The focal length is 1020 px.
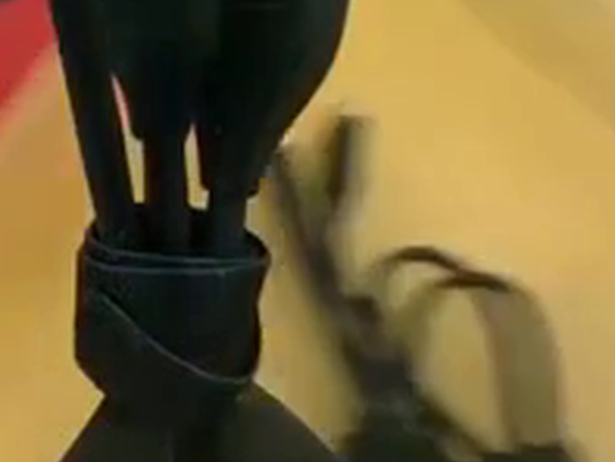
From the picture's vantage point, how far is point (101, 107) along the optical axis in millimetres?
90

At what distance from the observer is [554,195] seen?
0.249 m

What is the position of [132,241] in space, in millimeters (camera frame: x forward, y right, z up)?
(94, -17, -1)

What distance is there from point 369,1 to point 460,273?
0.231 feet

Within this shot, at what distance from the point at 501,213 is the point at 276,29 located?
0.163 metres

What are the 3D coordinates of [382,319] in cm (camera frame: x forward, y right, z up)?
(23.1, 1.5, -2.0)

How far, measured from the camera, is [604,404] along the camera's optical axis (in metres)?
0.237

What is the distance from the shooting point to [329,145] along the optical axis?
24.3cm

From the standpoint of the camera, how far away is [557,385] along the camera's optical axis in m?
0.236

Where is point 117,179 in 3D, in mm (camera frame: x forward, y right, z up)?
(92, -18, 5)

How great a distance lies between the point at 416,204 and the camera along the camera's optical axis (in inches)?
9.59

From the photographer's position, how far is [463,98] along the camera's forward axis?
0.253 m

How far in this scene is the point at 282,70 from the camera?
0.090 m

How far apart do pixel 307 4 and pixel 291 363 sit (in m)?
0.146

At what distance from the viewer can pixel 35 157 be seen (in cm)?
22.0
